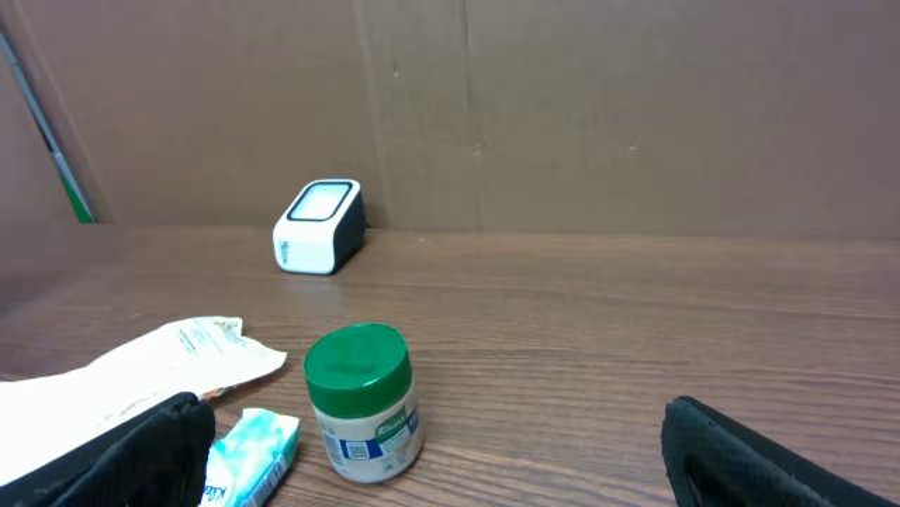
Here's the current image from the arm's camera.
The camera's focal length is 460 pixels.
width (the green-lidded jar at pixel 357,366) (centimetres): 6
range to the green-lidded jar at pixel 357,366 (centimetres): 28
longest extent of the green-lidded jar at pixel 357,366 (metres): 0.10
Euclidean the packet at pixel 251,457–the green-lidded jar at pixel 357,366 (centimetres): 10
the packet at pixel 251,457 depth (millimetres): 292
